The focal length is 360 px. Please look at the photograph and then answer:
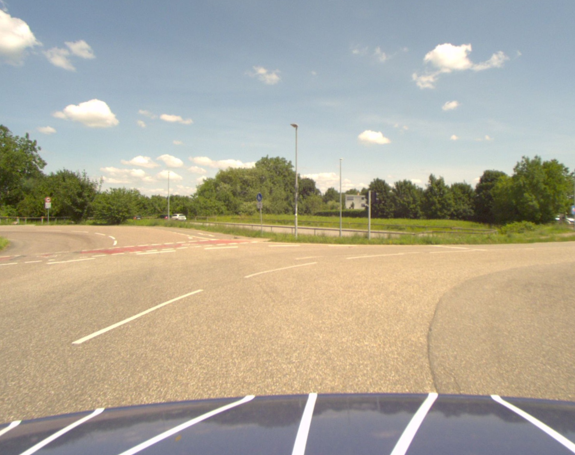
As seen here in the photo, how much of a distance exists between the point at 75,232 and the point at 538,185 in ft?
172

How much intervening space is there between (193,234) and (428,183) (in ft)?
198

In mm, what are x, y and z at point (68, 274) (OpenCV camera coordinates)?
(-6454, 1368, 11170)

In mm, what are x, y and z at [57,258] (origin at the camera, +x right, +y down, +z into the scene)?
(-9292, 1222, 15309)

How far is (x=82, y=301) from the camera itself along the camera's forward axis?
7.54 m

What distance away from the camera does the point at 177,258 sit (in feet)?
46.3

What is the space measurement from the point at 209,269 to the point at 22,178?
6269 centimetres

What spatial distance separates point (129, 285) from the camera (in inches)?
355

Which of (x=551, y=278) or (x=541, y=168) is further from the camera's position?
(x=541, y=168)

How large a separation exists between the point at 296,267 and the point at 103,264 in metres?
7.11

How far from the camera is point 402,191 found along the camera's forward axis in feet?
255

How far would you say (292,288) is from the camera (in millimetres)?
7826

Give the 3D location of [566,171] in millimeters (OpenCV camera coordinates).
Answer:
(42861, -8492, 51092)

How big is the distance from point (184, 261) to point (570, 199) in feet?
165

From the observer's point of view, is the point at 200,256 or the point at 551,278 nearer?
the point at 551,278

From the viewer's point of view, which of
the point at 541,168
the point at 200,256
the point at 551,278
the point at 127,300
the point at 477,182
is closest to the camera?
the point at 127,300

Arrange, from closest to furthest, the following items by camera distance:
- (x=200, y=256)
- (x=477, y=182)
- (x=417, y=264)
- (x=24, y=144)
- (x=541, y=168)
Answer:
(x=417, y=264) → (x=200, y=256) → (x=541, y=168) → (x=24, y=144) → (x=477, y=182)

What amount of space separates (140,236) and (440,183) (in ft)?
203

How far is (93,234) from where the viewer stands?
2904cm

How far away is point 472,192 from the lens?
72906 mm

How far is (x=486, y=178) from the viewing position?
215 ft

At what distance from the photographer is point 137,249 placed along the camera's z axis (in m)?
17.5

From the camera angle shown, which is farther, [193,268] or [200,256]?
[200,256]
